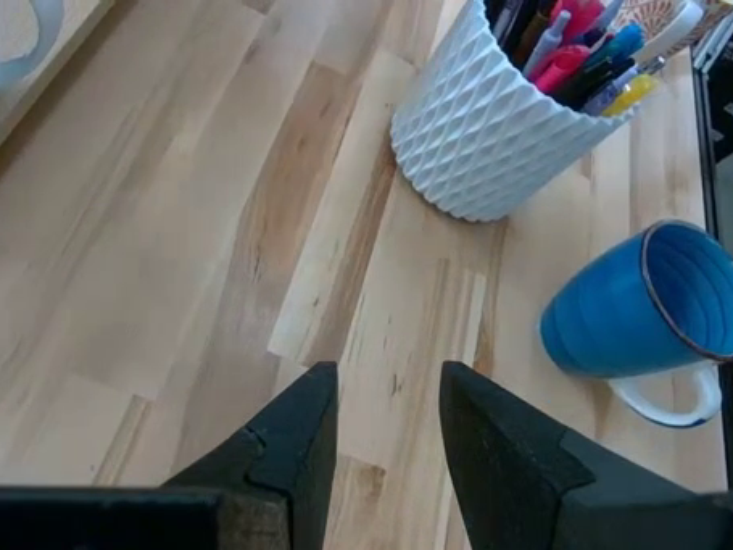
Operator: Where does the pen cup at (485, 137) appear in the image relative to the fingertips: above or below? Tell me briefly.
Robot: The pen cup at (485, 137) appears above the fingertips in the image.
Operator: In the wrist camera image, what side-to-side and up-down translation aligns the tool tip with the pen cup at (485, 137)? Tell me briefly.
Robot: Shift 7.1 centimeters to the right and 3.7 centimeters up.
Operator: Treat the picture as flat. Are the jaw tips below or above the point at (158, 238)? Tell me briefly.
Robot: The jaw tips appear below the point at (158, 238) in the picture.
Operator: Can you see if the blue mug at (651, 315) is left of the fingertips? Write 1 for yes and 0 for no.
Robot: 0
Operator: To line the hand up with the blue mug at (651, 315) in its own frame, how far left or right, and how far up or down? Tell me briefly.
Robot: It's 15.4 centimeters to the right and 5.1 centimeters down.
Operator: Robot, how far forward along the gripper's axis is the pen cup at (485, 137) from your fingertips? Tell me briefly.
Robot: 22.9 centimeters ahead.
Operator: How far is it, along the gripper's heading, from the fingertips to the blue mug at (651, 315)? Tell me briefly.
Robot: 16.5 centimeters more.
